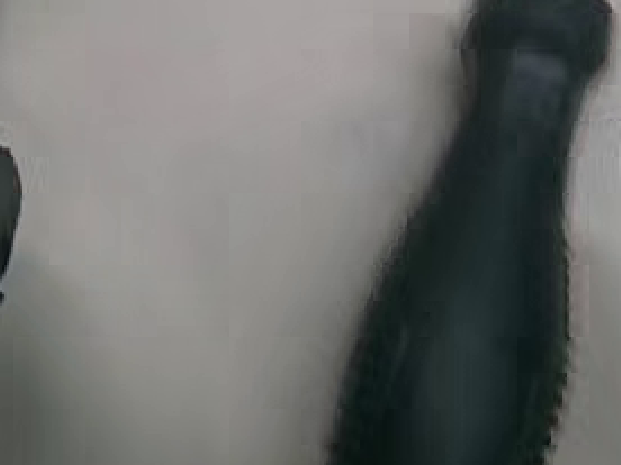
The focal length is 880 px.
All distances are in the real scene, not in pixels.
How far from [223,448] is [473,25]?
2.57 inches

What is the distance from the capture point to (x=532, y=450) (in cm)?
9.7

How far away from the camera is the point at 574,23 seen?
0.382 feet

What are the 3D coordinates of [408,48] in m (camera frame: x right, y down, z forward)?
(0.014, -0.026, 0.125)

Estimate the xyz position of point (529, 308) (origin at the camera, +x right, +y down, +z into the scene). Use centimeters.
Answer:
(2.4, 0.8, 10.2)

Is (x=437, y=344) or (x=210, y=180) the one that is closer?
(x=437, y=344)

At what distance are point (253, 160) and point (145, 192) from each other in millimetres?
16

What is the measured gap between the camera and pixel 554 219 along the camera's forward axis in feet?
0.35

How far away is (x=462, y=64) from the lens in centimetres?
12.3

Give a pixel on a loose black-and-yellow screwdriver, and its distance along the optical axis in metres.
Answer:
(480,362), 0.099 metres

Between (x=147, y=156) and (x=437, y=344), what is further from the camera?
(x=147, y=156)

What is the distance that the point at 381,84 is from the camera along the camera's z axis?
12.4 cm

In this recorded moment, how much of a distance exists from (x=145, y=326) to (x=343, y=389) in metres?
0.03

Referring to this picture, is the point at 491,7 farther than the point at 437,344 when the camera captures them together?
Yes

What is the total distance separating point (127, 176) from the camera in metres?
0.12

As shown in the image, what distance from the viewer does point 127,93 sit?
0.13 meters

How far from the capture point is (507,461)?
3.76 inches

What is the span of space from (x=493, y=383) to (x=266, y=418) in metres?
0.03
